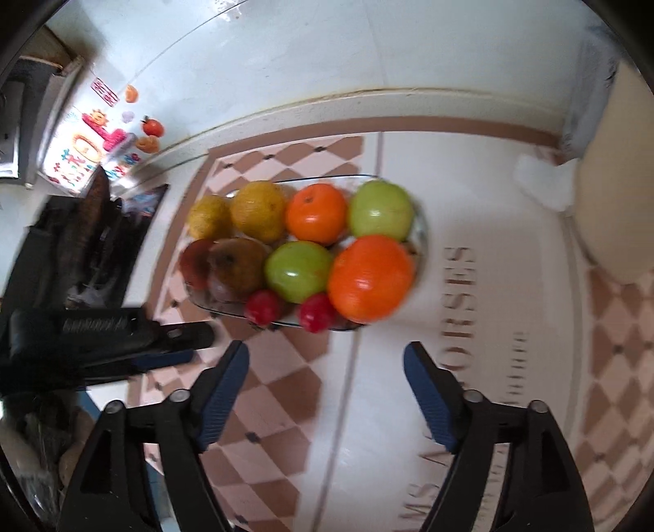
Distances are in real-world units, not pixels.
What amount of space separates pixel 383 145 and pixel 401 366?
0.846ft

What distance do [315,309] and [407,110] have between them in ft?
0.98

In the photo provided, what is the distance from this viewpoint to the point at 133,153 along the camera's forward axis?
425 mm

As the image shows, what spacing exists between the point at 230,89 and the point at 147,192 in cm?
33.6

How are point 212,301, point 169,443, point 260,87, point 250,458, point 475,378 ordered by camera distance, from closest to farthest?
point 169,443, point 475,378, point 250,458, point 212,301, point 260,87

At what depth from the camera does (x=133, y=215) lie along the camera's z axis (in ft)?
1.46

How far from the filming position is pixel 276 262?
0.20m

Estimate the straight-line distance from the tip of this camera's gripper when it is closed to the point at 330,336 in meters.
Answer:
0.10

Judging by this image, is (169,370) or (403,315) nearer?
(403,315)

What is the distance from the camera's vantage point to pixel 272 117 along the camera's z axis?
0.33 meters

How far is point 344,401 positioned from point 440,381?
14.0cm

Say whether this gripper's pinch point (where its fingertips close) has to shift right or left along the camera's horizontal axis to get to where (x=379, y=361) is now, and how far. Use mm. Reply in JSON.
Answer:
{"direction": "right", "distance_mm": 45}

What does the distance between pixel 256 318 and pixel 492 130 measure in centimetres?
37.1

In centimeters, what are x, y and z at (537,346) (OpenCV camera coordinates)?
(18.8, 6.0, 15.8)

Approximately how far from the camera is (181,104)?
0.31 m

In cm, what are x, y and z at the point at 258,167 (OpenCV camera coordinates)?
(-9.9, -16.4, 34.1)

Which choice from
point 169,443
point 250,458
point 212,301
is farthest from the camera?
point 212,301

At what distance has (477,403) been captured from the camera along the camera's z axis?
0.217 ft

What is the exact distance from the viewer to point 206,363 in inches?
10.04

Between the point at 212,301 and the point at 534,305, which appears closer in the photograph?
the point at 534,305

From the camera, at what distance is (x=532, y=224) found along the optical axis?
193mm

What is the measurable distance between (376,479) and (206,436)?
179 millimetres

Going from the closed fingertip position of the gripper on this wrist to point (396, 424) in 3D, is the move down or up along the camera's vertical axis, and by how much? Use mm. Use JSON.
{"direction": "down", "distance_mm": 85}

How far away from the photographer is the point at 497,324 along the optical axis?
179 mm

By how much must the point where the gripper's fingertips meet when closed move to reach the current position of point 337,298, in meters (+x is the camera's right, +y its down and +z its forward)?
(0.007, -0.023, 0.044)

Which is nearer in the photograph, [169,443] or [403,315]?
[169,443]

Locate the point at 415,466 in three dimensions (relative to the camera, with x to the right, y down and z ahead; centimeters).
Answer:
(7.6, 15.8, 15.9)
